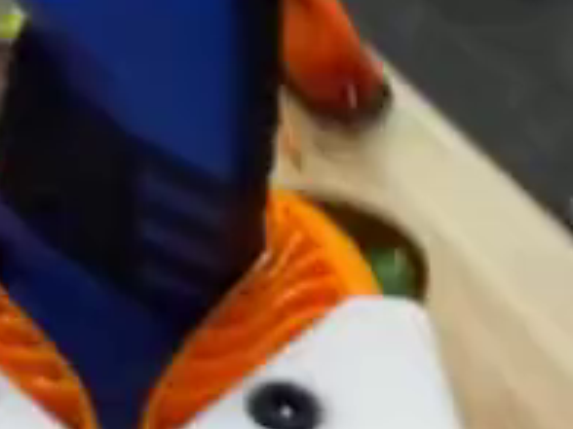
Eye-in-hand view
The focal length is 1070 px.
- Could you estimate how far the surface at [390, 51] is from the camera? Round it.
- 302 centimeters
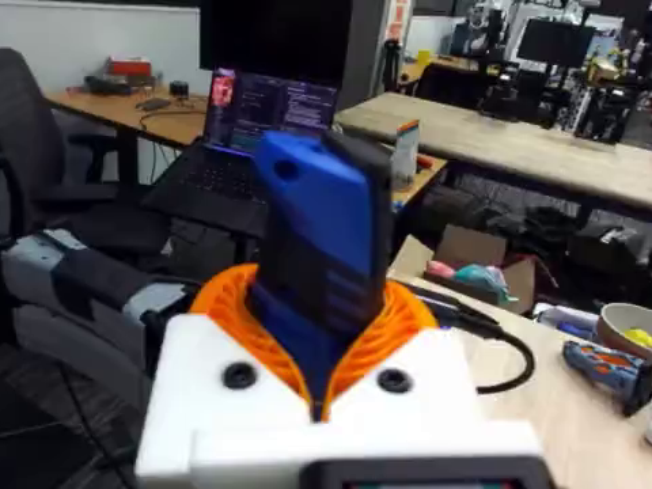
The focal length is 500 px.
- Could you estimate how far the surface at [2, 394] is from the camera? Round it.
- 152 centimeters
